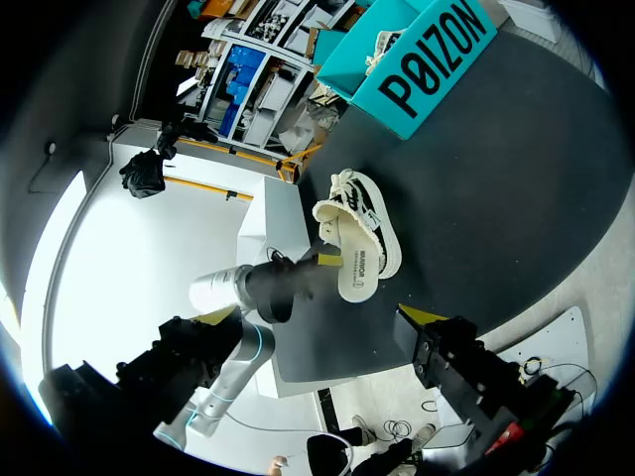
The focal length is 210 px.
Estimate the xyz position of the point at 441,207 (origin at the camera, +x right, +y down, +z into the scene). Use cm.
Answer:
(19.8, -4.6, 29.5)

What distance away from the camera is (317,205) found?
36.7 cm

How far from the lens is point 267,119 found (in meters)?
2.04

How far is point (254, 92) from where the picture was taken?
1851 millimetres

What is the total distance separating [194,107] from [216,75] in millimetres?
1276

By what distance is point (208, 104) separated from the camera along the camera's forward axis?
5.939 ft

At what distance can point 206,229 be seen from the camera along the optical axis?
1754mm

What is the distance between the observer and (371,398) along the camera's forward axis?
1084 millimetres

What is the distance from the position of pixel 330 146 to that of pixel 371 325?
538mm

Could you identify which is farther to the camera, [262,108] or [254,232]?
[262,108]

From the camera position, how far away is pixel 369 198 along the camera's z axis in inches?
15.38

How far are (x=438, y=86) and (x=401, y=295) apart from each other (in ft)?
1.31

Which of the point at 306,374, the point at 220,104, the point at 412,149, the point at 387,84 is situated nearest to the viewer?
the point at 387,84

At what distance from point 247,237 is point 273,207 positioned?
1.298ft

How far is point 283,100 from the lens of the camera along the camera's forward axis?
74.63 inches

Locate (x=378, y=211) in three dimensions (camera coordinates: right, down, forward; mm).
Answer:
(111, -46, 378)

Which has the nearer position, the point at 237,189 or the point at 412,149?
the point at 412,149
